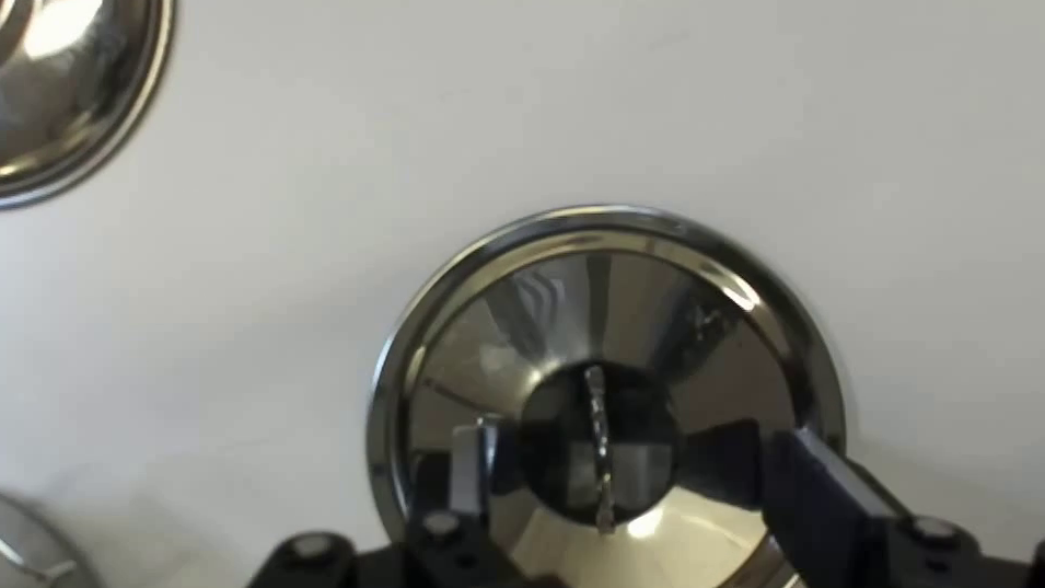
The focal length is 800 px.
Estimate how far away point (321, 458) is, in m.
0.182
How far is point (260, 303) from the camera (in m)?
0.180
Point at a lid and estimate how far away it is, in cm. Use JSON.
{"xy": [603, 336], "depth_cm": 17.1}
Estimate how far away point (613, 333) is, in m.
0.171
